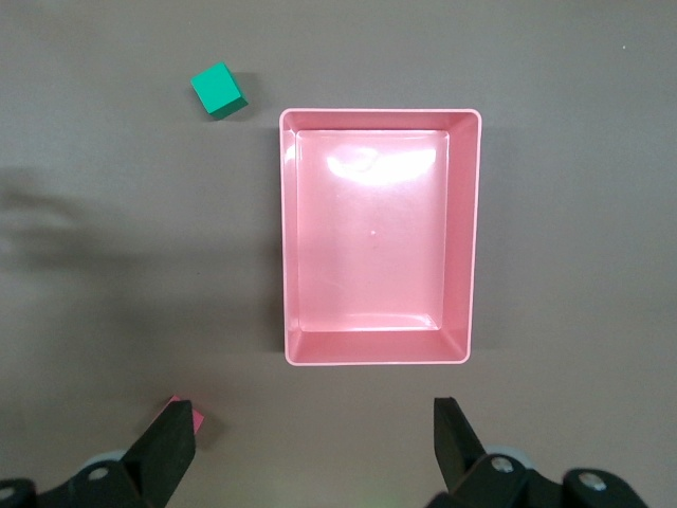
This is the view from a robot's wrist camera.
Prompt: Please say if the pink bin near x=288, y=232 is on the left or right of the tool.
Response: left

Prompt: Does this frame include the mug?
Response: no

